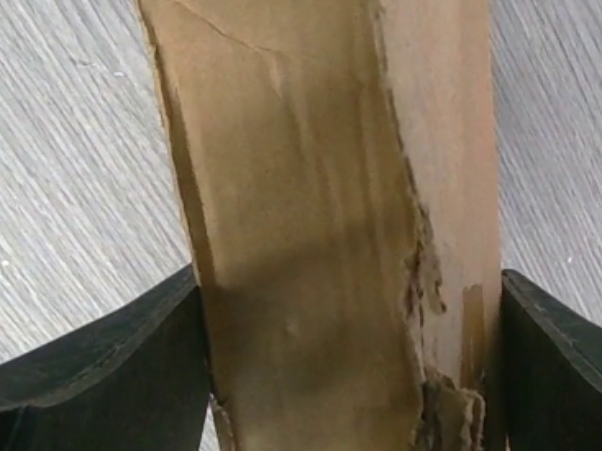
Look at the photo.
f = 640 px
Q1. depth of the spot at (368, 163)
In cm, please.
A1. 11.6cm

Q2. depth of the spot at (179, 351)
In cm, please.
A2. 11.8cm

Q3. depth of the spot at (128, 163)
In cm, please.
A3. 22.0cm

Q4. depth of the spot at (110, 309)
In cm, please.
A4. 23.4cm

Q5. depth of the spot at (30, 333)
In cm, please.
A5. 23.6cm

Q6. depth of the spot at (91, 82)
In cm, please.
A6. 21.2cm

